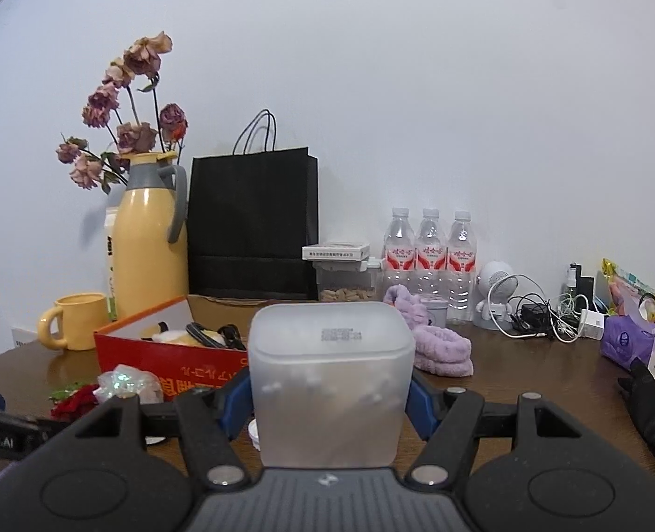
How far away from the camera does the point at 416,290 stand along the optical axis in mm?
657

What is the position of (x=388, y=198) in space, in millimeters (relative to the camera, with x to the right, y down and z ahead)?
(123, -139, 692)

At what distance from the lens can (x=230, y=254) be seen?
25.29 inches

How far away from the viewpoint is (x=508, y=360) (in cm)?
45.0

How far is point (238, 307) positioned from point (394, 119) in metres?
0.488

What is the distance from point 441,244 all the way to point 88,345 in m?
0.659

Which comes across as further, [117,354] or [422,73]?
[422,73]

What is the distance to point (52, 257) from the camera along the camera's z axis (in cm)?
85.2

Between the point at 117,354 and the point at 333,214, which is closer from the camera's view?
the point at 117,354

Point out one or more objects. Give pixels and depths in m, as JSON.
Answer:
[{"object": "frosted plastic container", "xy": [331, 379], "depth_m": 0.109}]

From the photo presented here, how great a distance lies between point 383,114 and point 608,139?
0.559 metres

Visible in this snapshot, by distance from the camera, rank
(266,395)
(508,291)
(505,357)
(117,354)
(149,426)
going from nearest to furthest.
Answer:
(149,426) → (266,395) → (117,354) → (505,357) → (508,291)

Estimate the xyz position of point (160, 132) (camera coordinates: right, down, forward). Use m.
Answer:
(-0.315, -0.257, 0.570)

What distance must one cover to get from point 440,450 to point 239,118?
790 mm

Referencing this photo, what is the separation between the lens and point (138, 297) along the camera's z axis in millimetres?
502

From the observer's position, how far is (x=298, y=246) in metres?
0.610

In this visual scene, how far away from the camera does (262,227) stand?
0.627 metres

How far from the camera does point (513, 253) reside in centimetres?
66.1
